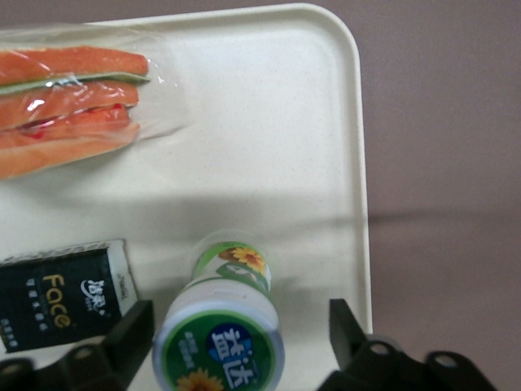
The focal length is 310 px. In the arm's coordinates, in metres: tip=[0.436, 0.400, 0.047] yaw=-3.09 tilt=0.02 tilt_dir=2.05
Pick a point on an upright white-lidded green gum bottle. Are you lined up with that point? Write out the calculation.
Upright white-lidded green gum bottle: at (221, 334)
Going straight down, the gripper lands at: (244, 303)
Gap right in the image ≈ -0.007 m
Gap up in the image ≈ 0.004 m
Image right, in the arm's axes = (cos(yaw), sin(yaw)) = (cos(-3.09), sin(-3.09)) = (-0.999, -0.052)
Image up, in the arm's axes = (-sin(yaw), cos(yaw)) = (0.052, -0.999)
Move = gap right × image right + gap up × image up = -0.007 × (-0.999, -0.052) + 0.004 × (0.052, -0.999) = (0.007, -0.004) m
Target = tip + move = (0.436, 0.400) + (0.007, -0.004) = (0.443, 0.396) m
Length of the move = √(0.007² + (-0.004)²) = 0.008 m
Lined up (within 0.02 m)? 0.008 < 0.02, so yes
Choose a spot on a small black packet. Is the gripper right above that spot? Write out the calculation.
Small black packet: at (61, 293)
Going straight down, the gripper lands at: (244, 303)
Gap right in the image ≈ -0.104 m
Gap up in the image ≈ -0.002 m
Image right, in the arm's axes = (cos(yaw), sin(yaw)) = (cos(-3.09), sin(-3.09)) = (-0.999, -0.052)
Image up, in the arm's axes = (-sin(yaw), cos(yaw)) = (0.052, -0.999)
Move = gap right × image right + gap up × image up = -0.104 × (-0.999, -0.052) + (-0.002) × (0.052, -0.999) = (0.104, 0.007) m
Target = tip + move = (0.436, 0.400) + (0.104, 0.007) = (0.540, 0.407) m
Length of the move = √(0.104² + 0.007²) = 0.104 m
Lined up (within 0.02 m)? 0.104 ≥ 0.02, so no
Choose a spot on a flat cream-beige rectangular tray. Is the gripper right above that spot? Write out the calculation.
Flat cream-beige rectangular tray: at (326, 98)
Going straight down, the gripper lands at: (244, 303)
Gap right in the image ≈ 0.050 m
Gap up in the image ≈ 0.106 m
Image right, in the arm's axes = (cos(yaw), sin(yaw)) = (cos(-3.09), sin(-3.09)) = (-0.999, -0.052)
Image up, in the arm's axes = (-sin(yaw), cos(yaw)) = (0.052, -0.999)
Move = gap right × image right + gap up × image up = 0.050 × (-0.999, -0.052) + 0.106 × (0.052, -0.999) = (-0.044, -0.108) m
Target = tip + move = (0.436, 0.400) + (-0.044, -0.108) = (0.392, 0.292) m
Length of the move = √((-0.044)² + (-0.108)²) = 0.117 m
Lined up (within 0.02 m)? 0.117 ≥ 0.02, so no
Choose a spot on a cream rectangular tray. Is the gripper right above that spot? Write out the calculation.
Cream rectangular tray: at (269, 147)
Going straight down, the gripper lands at: (244, 303)
Gap right in the image ≈ 0.014 m
Gap up in the image ≈ 0.077 m
Image right, in the arm's axes = (cos(yaw), sin(yaw)) = (cos(-3.09), sin(-3.09)) = (-0.999, -0.052)
Image up, in the arm's axes = (-sin(yaw), cos(yaw)) = (0.052, -0.999)
Move = gap right × image right + gap up × image up = 0.014 × (-0.999, -0.052) + 0.077 × (0.052, -0.999) = (-0.010, -0.078) m
Target = tip + move = (0.436, 0.400) + (-0.010, -0.078) = (0.426, 0.322) m
Length of the move = √((-0.010)² + (-0.078)²) = 0.079 m
Lined up (within 0.02 m)? 0.079 ≥ 0.02, so no
